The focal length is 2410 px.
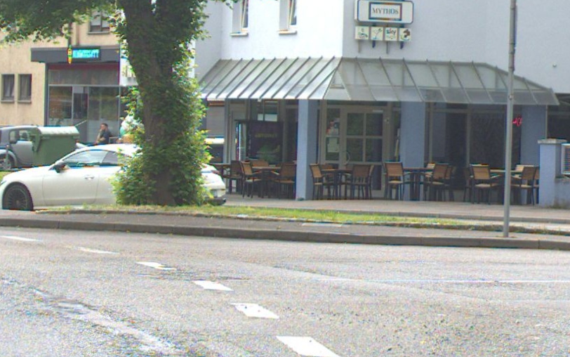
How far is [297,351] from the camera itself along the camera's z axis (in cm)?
1593

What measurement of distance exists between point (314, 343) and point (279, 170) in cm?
4326

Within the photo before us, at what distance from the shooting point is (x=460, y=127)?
6565 cm

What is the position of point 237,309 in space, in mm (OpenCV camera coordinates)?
(-375, 1035, 19190)

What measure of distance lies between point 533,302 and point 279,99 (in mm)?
45556

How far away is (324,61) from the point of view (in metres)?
58.0

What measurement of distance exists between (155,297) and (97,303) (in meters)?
0.97

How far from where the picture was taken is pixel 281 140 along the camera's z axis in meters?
63.2

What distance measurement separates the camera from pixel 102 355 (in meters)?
15.2

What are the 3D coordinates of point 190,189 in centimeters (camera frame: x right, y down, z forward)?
(-152, 17, 3880)

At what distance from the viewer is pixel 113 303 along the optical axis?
19458 millimetres

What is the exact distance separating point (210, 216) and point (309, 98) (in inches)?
1087

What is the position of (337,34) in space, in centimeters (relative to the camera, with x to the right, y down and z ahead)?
(127, -341, 5755)

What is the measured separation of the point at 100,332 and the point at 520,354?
2930 mm

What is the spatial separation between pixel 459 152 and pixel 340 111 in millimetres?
5403

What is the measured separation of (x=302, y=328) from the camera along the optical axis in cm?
1768

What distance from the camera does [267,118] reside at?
215ft

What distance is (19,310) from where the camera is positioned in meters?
18.6
